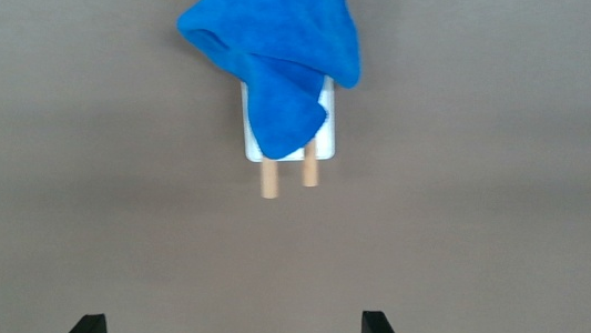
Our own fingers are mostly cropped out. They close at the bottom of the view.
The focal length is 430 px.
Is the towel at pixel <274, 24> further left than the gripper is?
No.
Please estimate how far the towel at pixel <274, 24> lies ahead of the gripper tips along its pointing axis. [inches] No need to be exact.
8 in.
